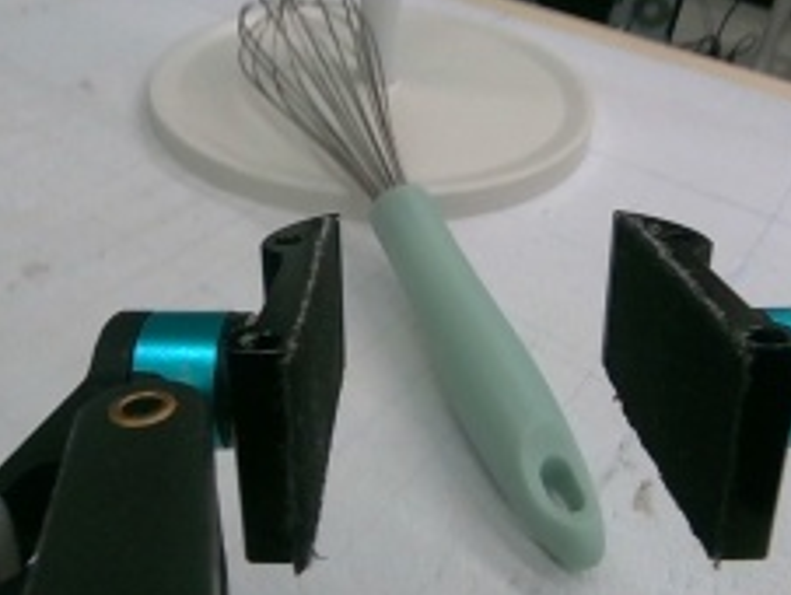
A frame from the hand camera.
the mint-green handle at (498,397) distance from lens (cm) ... 19.3
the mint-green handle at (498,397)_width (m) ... 0.025
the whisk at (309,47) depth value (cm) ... 39.1
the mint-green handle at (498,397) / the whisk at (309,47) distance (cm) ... 25.3
